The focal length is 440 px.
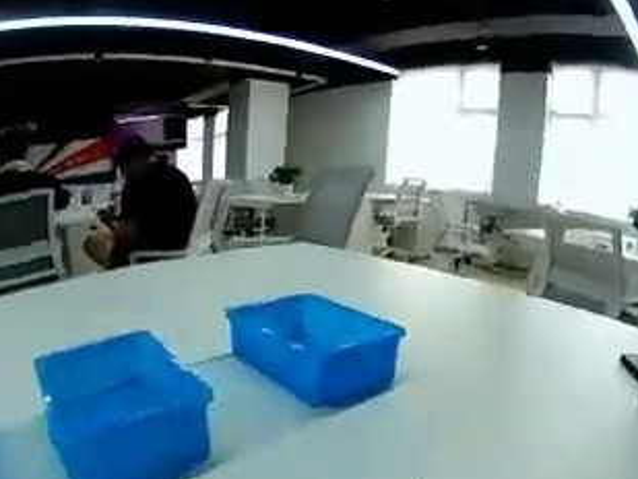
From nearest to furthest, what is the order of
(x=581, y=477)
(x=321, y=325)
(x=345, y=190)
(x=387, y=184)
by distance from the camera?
(x=581, y=477) → (x=321, y=325) → (x=345, y=190) → (x=387, y=184)

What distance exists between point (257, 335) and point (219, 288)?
38.1 centimetres

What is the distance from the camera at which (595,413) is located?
34.3 cm

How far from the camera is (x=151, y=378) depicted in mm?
390

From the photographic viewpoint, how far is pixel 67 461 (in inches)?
8.77

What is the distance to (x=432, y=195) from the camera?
15.513 ft

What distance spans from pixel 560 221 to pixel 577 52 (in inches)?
120.57

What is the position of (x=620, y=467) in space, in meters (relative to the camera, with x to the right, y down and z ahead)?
(0.247, 0.172, 0.256)

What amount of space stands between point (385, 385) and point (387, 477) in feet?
0.48

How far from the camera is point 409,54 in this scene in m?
4.93

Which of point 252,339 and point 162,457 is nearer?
point 162,457

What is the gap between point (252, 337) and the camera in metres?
0.43

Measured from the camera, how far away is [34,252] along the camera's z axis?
81.92 inches

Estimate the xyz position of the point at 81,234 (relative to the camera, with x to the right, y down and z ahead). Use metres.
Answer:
(-1.373, -0.109, 2.282)

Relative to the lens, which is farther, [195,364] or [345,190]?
[345,190]

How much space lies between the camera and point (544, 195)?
14.299ft

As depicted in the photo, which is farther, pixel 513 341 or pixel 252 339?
pixel 513 341

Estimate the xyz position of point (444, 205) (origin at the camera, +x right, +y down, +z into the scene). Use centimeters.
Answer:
(138.5, -41.6, 475.5)

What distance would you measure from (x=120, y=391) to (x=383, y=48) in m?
4.97

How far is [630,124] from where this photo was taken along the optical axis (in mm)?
3624

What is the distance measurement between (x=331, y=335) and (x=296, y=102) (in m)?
6.27

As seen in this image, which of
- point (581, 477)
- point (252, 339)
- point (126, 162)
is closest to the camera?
point (581, 477)

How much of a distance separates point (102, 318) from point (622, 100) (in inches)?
193.68
